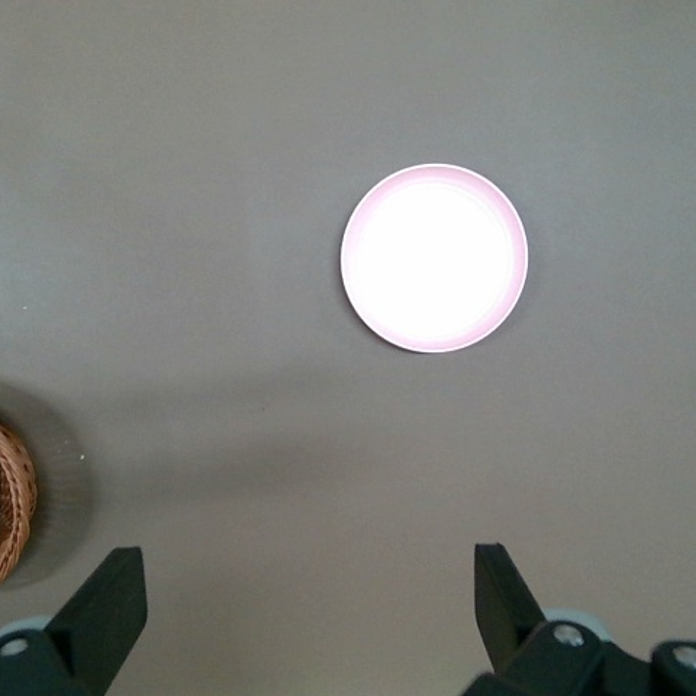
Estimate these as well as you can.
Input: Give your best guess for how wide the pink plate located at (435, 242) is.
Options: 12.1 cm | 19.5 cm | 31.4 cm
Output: 19.5 cm
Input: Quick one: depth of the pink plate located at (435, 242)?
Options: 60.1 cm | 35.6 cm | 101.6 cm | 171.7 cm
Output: 60.1 cm
